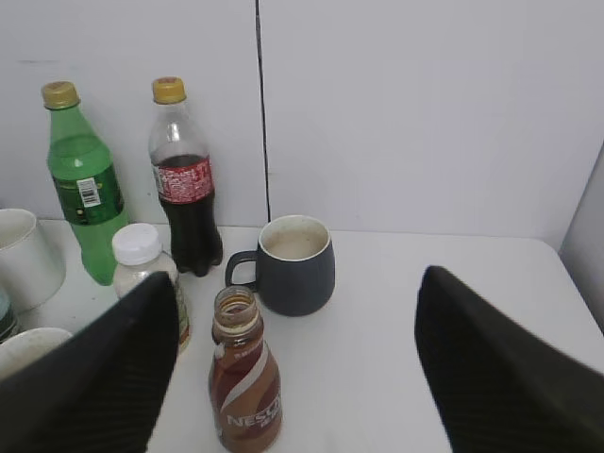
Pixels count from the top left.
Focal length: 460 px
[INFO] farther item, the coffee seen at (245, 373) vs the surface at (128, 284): The surface at (128, 284).
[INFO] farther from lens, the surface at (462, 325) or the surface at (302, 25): The surface at (302, 25).
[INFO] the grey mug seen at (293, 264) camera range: 45.1 centimeters.
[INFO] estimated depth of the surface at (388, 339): 47.5 centimeters.
